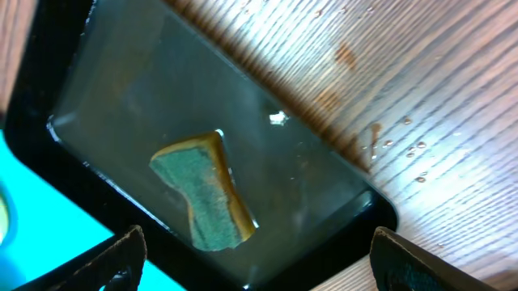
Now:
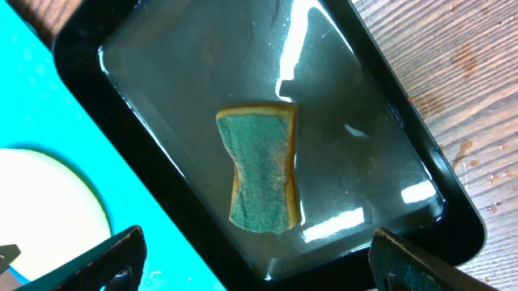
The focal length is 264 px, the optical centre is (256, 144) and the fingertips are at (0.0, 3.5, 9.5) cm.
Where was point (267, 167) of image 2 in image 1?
[206, 192]
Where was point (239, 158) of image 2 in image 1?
[182, 189]
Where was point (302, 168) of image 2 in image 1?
[243, 183]
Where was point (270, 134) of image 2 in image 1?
[197, 164]
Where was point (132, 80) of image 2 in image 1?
[83, 143]
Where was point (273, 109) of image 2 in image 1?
[194, 141]
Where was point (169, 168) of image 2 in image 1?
[136, 212]
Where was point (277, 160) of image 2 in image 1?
[213, 184]
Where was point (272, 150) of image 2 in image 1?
[204, 177]
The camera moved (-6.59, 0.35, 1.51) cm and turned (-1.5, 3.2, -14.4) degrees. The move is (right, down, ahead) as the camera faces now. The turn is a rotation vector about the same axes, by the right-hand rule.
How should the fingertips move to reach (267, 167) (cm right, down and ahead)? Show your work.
In image 1: (206, 192)
Lens distortion: small
Corrected for the turn = (206, 192) rotated by (1.5, -3.2, 14.4) degrees = (181, 170)
Shift in x = 181 − 267 = -86 px
Pixels from centre = 181 − 256 = -75 px
Depth = (focal length × move right − pixels from centre × move ahead) / shift = (264 × (-6.59) − (-75) × 1.51) / (-86) = (-1739.76 − (-113.25)) / (-86) = -1626.51 / (-86) = 18.9 cm
Right of the camera = (x − centre x) × depth / focal length = (267 − 256) × 18.9 / 264 = 0.8 cm
Down from the camera = (y − centre y) × depth / focal length = (167 − 144) × 18.9 / 264 = 1.6 cm
Offset = (right, down, depth) − fingertips = (0.8, 1.6, 18.9) − (0.0, 3.5, 9.5) = (0.8, -1.9, 9.4) cm
Between the fingers? no
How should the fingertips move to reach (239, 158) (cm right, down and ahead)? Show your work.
In image 1: (182, 189)
Lens distortion: small
Corrected for the turn = (182, 189) rotated by (1.5, -3.2, 14.4) degrees = (158, 161)
Shift in x = 158 − 239 = -81 px
Pixels from centre = 158 − 256 = -98 px
Depth = (focal length × move right − pixels from centre × move ahead) / shift = (264 × (-6.59) − (-98) × 1.51) / (-81) = (-1739.76 − (-147.98)) / (-81) = -1591.78 / (-81) = 19.7 cm
Right of the camera = (x − centre x) × depth / focal length = (239 − 256) × 19.7 / 264 = -1.3 cm
Down from the camera = (y − centre y) × depth / focal length = (158 − 144) × 19.7 / 264 = 1.0 cm
Offset = (right, down, depth) − fingertips = (-1.3, 1.0, 19.7) − (0.0, 3.5, 9.5) = (-1.3, -2.5, 10.2) cm
Between the fingers? no
